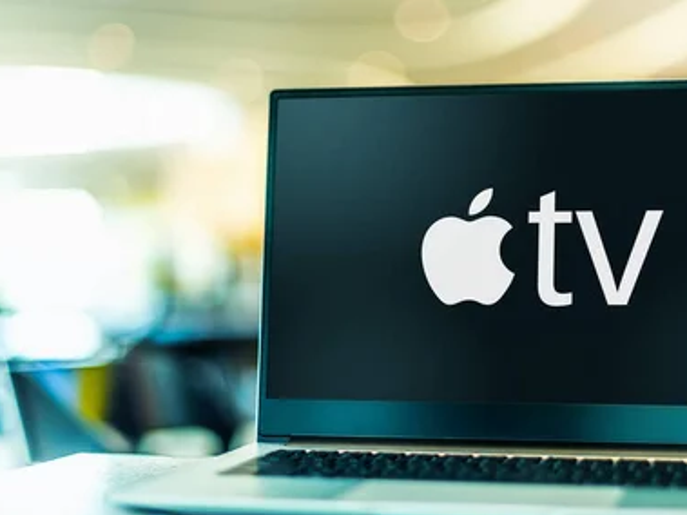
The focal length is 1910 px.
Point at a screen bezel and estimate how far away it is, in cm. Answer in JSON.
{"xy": [562, 414], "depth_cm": 99.2}
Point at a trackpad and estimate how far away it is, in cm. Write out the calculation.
Position in the image: (484, 492)
Edge pixels: (343, 495), (619, 495)
Size in the image = 619 − 343 = 276 px
True size ≈ 12.1 cm
Distance = focal length × true size / size in the image = 1910 × 12.1 / 276 = 83.7 cm
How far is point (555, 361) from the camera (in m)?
0.995
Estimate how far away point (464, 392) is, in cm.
100.3
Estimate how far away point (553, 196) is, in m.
1.001
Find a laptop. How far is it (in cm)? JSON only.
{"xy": [542, 312], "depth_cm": 99.7}
